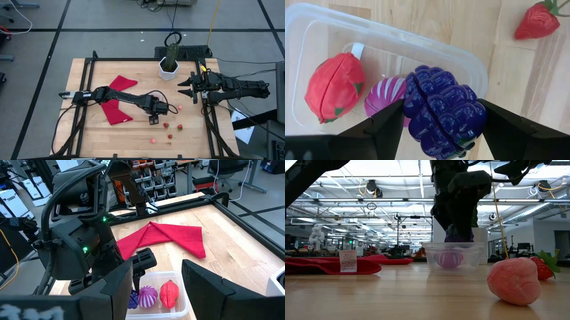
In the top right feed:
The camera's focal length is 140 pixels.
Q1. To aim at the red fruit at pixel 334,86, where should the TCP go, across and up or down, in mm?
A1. left: 95 millimeters, up: 7 millimeters

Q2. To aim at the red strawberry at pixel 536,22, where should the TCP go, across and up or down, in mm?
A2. right: 90 millimeters, up: 62 millimeters

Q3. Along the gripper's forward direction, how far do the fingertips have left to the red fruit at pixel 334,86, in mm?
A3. 22 millimeters

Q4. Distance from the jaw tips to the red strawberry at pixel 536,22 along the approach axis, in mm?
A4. 47 millimeters

